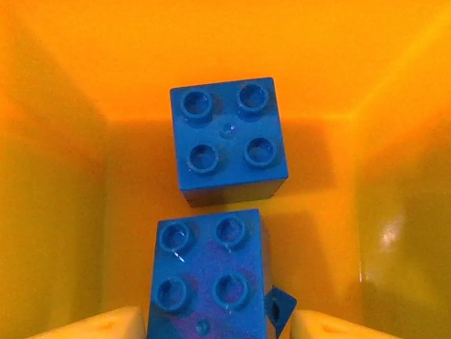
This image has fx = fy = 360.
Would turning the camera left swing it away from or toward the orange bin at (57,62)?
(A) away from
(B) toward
B
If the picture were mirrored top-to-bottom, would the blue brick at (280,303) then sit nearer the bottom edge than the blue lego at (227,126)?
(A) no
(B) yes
A
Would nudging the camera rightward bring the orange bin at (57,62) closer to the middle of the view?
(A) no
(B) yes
A
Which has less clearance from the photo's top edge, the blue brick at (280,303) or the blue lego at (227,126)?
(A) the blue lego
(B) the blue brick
A
